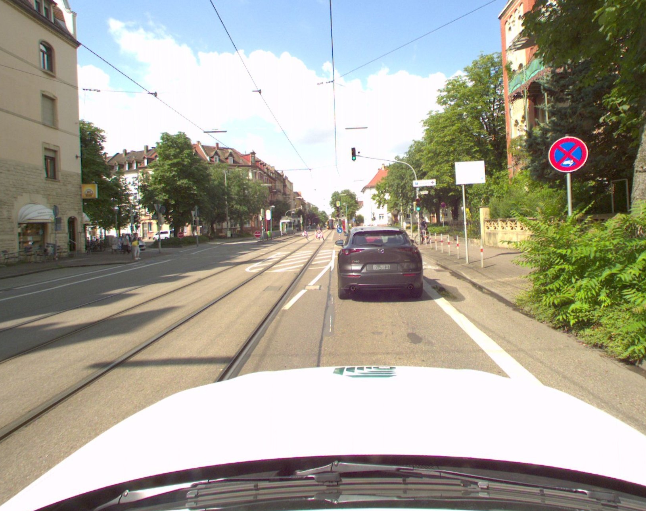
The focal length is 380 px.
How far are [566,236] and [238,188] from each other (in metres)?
61.3

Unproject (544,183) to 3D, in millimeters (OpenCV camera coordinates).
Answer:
(6508, -2064, 10478)

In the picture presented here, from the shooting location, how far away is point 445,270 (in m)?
12.5

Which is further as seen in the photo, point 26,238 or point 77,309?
point 26,238

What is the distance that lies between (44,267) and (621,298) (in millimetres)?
24980

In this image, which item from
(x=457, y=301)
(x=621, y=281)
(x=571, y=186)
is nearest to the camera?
(x=621, y=281)

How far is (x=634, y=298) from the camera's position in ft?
13.1

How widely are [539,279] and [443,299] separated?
2.26m

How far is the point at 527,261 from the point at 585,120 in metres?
5.46

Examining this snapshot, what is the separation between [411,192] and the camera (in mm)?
44042

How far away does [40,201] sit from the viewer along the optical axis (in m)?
25.6

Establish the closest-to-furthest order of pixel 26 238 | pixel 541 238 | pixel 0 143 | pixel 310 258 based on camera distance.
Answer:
pixel 541 238, pixel 310 258, pixel 0 143, pixel 26 238

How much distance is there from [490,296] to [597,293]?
3.13 m

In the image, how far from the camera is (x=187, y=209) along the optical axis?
4671 cm

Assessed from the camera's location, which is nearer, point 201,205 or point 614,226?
point 614,226

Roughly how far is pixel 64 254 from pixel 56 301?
2022 cm

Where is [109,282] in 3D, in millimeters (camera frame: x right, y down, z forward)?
(-7140, 845, 14034)

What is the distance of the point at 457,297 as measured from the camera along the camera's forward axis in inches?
318

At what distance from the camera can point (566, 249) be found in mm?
5082

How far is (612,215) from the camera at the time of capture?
489cm

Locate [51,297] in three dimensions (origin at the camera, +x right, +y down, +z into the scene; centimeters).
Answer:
(-727, 106, 1139)

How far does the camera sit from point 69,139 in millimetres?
28168

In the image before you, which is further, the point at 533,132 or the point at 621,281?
the point at 533,132
